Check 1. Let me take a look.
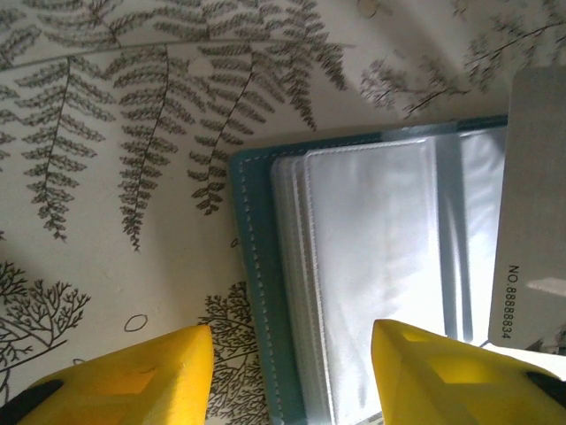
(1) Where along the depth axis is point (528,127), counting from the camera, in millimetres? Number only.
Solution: 98
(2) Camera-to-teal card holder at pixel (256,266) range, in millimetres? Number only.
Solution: 104
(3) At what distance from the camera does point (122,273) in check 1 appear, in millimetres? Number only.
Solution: 94
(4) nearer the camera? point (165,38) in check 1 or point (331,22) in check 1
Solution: point (165,38) in check 1
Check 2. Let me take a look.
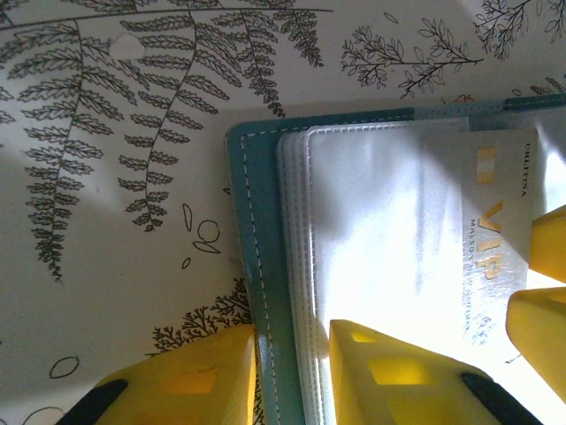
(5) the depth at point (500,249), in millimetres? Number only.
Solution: 120
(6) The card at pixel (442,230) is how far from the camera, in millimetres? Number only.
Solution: 108
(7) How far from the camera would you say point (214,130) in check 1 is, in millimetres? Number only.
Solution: 103
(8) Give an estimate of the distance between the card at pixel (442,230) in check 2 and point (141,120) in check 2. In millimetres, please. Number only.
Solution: 92
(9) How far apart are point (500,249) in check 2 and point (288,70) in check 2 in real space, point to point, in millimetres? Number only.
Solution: 94
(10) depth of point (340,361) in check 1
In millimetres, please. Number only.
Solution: 116
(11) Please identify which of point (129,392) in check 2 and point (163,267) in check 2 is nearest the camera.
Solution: point (129,392) in check 2
